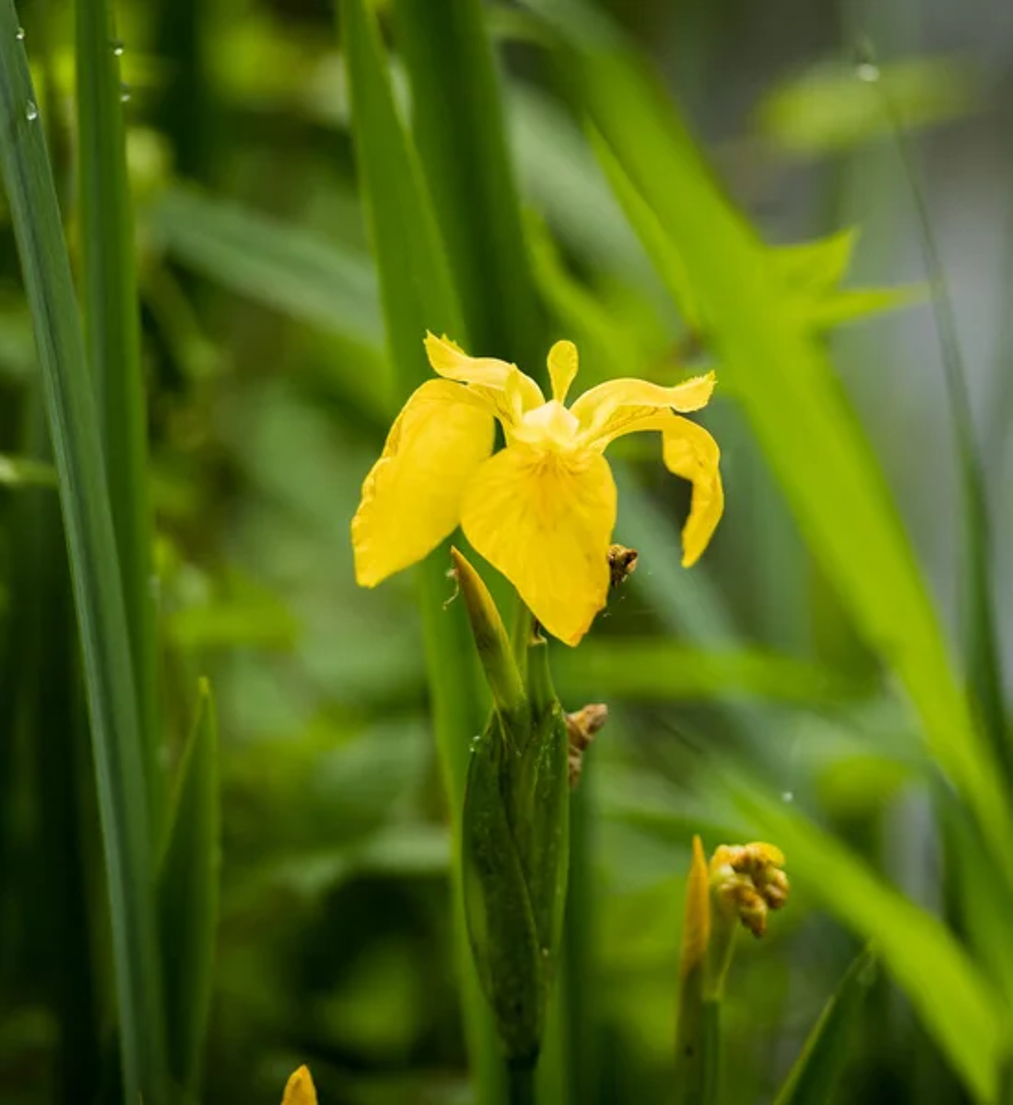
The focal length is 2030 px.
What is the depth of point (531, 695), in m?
0.45
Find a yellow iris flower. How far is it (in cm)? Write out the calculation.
Location: (525, 477)
Edges: (363, 492), (717, 459)
Apparent size = √((717 − 363)² + (492 − 459)²) = 356 px
Physical size ≈ 7.4 cm
Depth = focal length × physical size / apparent size = 2030 × 7.4 / 356 = 42.2 cm
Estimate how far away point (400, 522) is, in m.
0.42
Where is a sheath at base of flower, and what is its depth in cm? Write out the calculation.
Location: (512, 829)
Edges: (457, 553), (523, 1065)
Apparent size = √((523 − 457)² + (1065 − 553)²) = 516 px
Physical size ≈ 11.6 cm
Depth = focal length × physical size / apparent size = 2030 × 11.6 / 516 = 45.6 cm
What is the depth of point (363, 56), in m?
0.55
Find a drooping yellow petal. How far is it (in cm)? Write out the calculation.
Location: (420, 479)
Edges: (363, 586), (466, 389)
Apparent size = √((466 − 363)² + (586 − 389)²) = 222 px
Physical size ≈ 4.7 cm
Depth = focal length × physical size / apparent size = 2030 × 4.7 / 222 = 43.0 cm
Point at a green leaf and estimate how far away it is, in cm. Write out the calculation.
Location: (192, 897)
Edges: (185, 1089), (203, 680)
Apparent size = √((203 − 185)² + (1089 − 680)²) = 409 px
Physical size ≈ 10.7 cm
Depth = focal length × physical size / apparent size = 2030 × 10.7 / 409 = 53.1 cm
